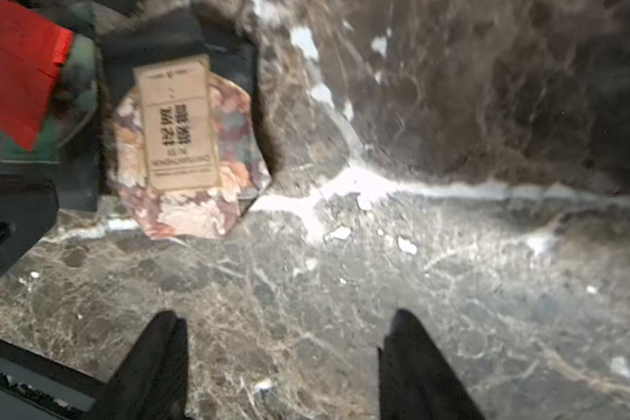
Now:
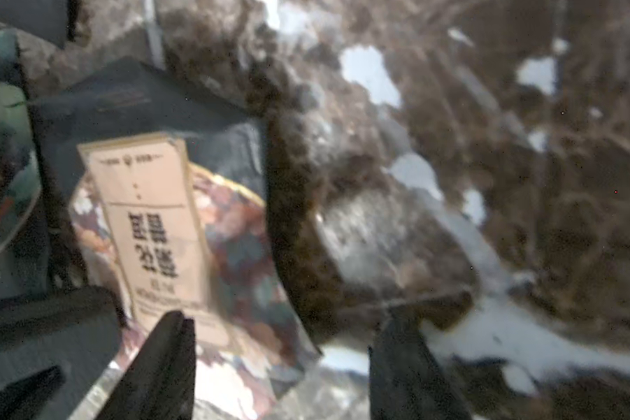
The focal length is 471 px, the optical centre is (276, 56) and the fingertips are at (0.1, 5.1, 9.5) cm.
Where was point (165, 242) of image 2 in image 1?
[185, 121]
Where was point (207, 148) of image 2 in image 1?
[223, 61]
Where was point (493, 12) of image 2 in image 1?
[362, 15]
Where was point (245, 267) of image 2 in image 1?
[234, 130]
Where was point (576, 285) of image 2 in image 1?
[391, 149]
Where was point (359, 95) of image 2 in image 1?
[298, 52]
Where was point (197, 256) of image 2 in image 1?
[206, 126]
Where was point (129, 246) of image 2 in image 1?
[156, 131]
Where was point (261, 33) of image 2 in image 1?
[250, 16]
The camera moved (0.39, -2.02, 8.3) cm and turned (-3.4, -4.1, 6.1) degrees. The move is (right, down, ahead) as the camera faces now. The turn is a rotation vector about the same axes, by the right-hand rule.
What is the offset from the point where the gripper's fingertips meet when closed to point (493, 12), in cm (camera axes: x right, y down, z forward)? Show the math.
Match in image 1: (362, 15)
Lens distortion: small
Without the rotation = (362, 15) rotated by (3.4, 4.1, -6.1) degrees = (392, -25)
Parallax in x = 392 - 493 = -101 px
Pixels from centre = 392 - 276 = 116 px
Depth = (focal length * move right - pixels from centre * move ahead) / parallax = (471 * 0.39 - 116 * 8.3) / (-101) = (183.69 - 962.8) / (-101) = -779.11 / (-101) = 7.7 cm
Right of the camera = (x - centre x) * depth / focal length = (493 - 276) * 7.7 / 471 = 3.5 cm
Down from the camera = (y - centre y) * depth / focal length = (12 - 56) * 7.7 / 471 = -0.7 cm
From the fingertips = (right, down, depth) - fingertips = (3.5, -0.7, 7.7) - (0.1, 5.1, 9.5) = (3.4, -5.8, -1.8) cm
Between the fingers? no
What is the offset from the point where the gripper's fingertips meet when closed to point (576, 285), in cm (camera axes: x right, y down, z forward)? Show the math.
Match in image 1: (391, 149)
Lens distortion: small
Without the rotation = (391, 149) rotated by (3.4, 4.1, -6.1) degrees = (434, 107)
Parallax in y = 107 - 285 = -178 px
Pixels from centre = 107 - 56 = 51 px
Depth = (focal length * move down - pixels from centre * move ahead) / parallax = (471 * (-2.02) - 51 * 8.3) / (-178) = (-951.42 - 423.3) / (-178) = -1374.72 / (-178) = 7.7 cm
Right of the camera ~ 4.9 cm
Down from the camera ~ 3.5 cm
From the fingertips = (right, down, depth) - fingertips = (4.9, 3.5, 7.7) - (0.1, 5.1, 9.5) = (4.8, -1.6, -1.8) cm
Between the fingers? no
